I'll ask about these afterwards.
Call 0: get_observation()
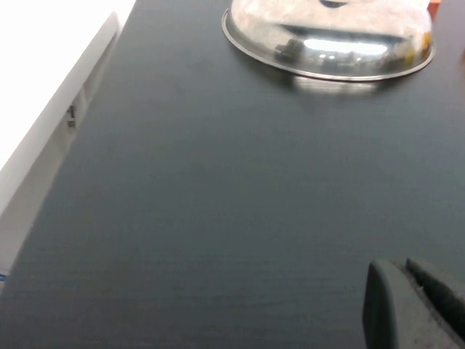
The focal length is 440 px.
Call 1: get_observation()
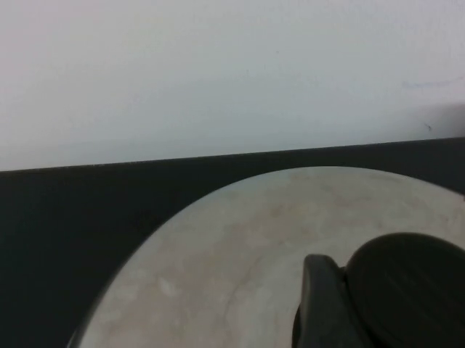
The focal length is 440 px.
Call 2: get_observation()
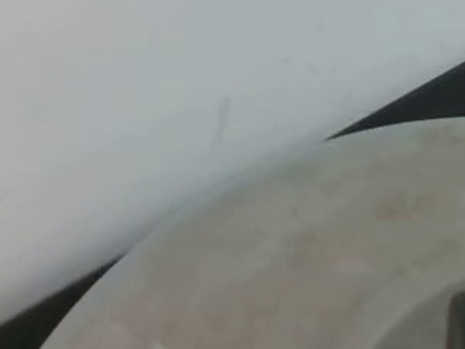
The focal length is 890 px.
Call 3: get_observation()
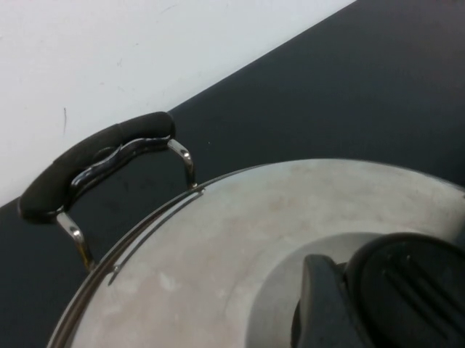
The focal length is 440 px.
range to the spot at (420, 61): 19.2 in.
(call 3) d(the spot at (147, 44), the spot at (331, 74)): 8.1 in.
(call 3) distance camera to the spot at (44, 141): 14.8 in.
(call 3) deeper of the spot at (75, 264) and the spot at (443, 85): The spot at (443, 85).
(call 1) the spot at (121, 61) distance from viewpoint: 10.1 in.
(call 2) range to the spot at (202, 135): 17.8 in.
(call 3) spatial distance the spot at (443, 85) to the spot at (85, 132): 14.3 in.
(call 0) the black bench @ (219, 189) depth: 11.4 in.
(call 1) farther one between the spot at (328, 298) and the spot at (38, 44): The spot at (38, 44).
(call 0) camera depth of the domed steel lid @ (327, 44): 16.6 in.
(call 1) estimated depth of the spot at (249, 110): 11.2 in.
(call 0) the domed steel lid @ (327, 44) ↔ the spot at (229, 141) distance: 6.6 in.
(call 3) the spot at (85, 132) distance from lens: 15.7 in.
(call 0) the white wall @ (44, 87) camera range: 17.5 in.
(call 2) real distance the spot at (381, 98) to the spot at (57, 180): 7.4 in.
